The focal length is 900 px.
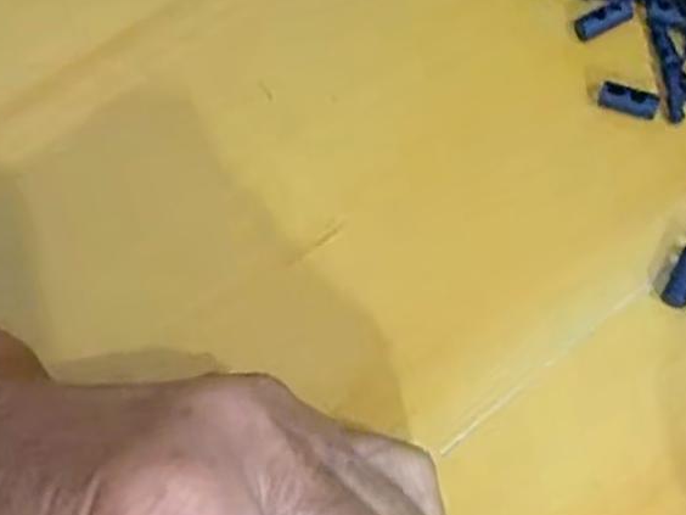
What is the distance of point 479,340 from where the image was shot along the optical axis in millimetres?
249

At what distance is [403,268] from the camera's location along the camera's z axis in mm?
260

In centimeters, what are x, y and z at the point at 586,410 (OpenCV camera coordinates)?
(6.6, 4.2, 23.6)

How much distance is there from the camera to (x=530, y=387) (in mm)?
241

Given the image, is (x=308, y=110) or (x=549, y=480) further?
(x=308, y=110)

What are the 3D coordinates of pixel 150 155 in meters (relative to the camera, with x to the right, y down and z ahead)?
(-0.057, -0.030, 0.283)

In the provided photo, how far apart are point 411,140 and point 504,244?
0.141 ft

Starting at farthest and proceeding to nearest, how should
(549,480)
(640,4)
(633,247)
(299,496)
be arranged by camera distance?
(640,4), (633,247), (549,480), (299,496)

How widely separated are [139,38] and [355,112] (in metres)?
0.07

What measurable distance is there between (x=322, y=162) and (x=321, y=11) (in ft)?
0.17

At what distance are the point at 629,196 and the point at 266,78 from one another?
0.12 metres

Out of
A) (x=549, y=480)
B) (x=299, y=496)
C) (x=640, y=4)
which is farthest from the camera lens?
(x=640, y=4)

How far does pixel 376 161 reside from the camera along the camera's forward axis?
0.894 ft

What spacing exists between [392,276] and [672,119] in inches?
3.89

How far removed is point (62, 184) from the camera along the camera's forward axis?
279 mm

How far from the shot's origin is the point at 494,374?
0.24m

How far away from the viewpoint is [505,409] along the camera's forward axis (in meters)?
0.24

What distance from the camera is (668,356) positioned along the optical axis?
240 mm

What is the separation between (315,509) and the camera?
0.558 feet

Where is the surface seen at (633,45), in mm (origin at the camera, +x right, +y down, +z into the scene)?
(92, -67, 278)

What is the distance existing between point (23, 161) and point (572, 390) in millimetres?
174

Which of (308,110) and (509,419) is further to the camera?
(308,110)

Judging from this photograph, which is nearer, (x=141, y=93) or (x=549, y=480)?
(x=549, y=480)
